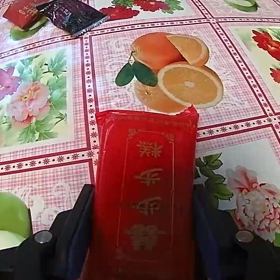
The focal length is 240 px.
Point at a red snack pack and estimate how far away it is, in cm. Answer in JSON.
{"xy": [146, 198], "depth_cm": 10.7}
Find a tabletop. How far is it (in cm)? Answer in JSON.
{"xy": [263, 22], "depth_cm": 22.0}
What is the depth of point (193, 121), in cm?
12.8
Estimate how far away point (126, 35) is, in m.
0.20
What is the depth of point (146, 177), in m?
0.11
